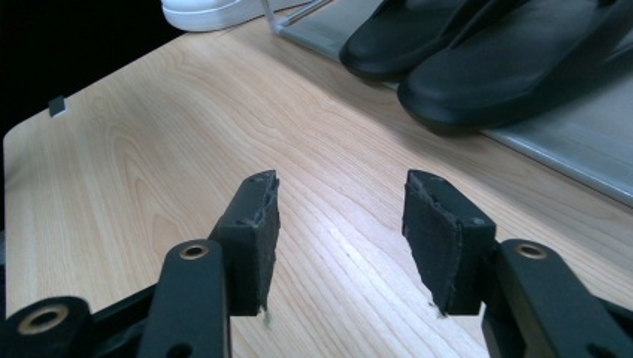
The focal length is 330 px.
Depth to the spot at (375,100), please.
30.3 centimeters
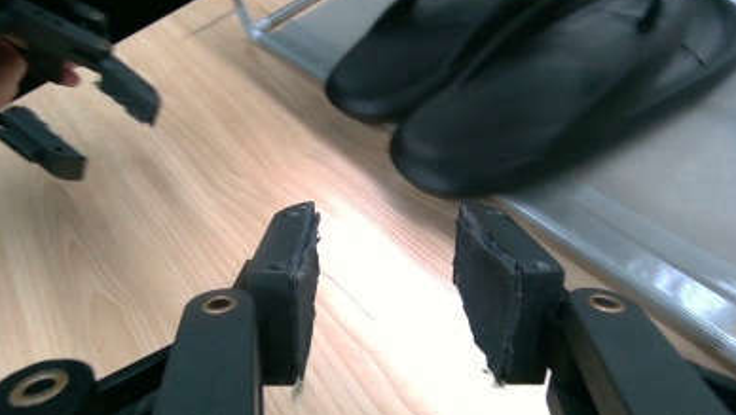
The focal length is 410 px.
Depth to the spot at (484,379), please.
20.6 centimeters
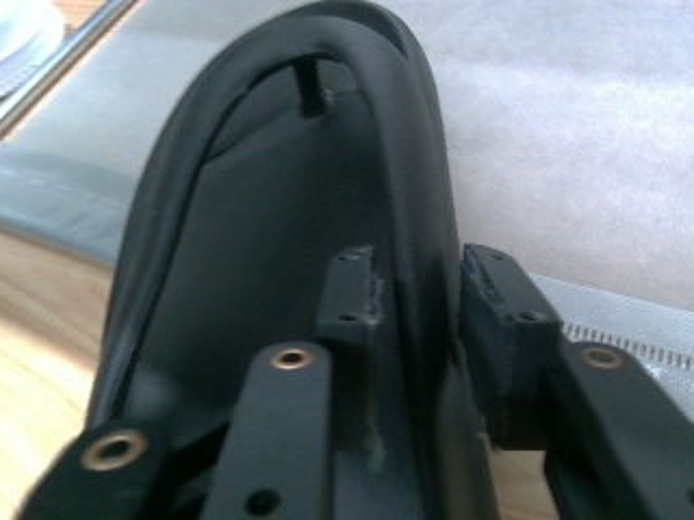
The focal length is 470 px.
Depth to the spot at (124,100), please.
26.3 centimeters
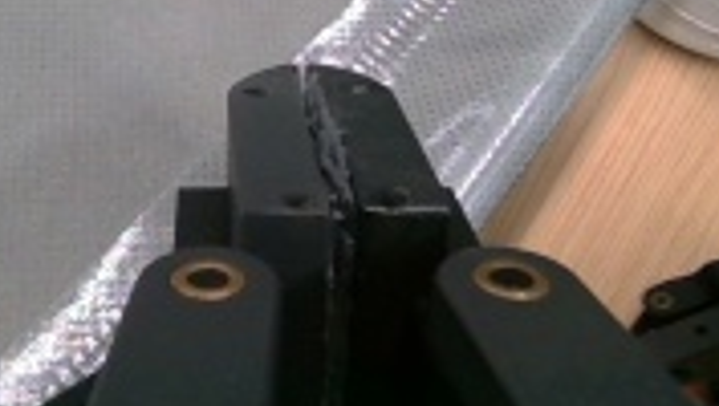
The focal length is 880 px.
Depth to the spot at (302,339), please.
8.4 centimeters
